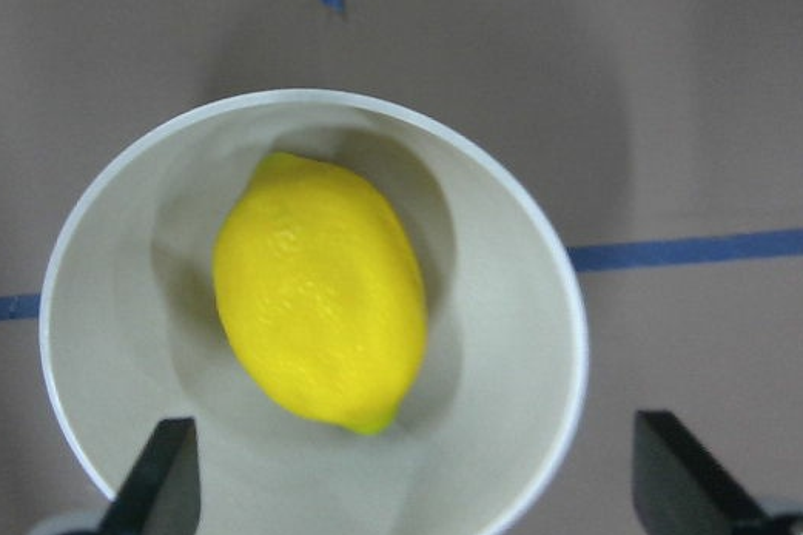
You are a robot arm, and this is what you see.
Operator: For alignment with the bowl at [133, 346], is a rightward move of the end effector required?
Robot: No
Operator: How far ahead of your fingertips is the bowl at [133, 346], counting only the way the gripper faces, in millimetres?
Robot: 69 millimetres
